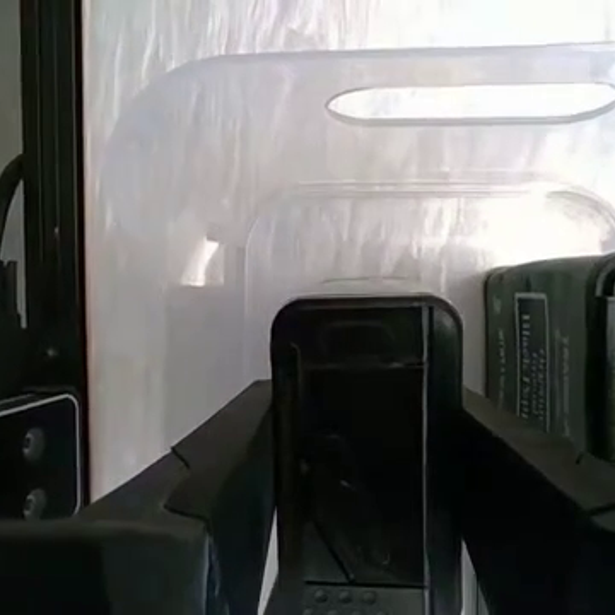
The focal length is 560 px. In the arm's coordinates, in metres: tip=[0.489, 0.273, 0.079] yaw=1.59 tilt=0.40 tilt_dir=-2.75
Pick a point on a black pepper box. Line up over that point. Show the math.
Black pepper box: at (368, 429)
Where the gripper would land: (361, 407)
Offset right in the image ≈ 0.002 m
Offset up in the image ≈ 0.000 m
Image right, in the arm's axes = (cos(yaw), sin(yaw)) = (cos(1.59), sin(1.59)) = (-0.019, 1.000)
Image up, in the arm's axes = (-sin(yaw), cos(yaw)) = (-1.000, -0.019)
Move = offset right × image right + offset up × image up = 0.002 × (-0.019, 1.000) + 0.000 × (-1.000, -0.019) = (0.000, 0.002) m
Target = tip + move = (0.489, 0.273) + (0.000, 0.002) = (0.489, 0.275) m
Length of the move = √(0.000² + 0.002²) = 0.002 m
Lined up before the move (within 0.02 m)? 0.002 < 0.02, so yes
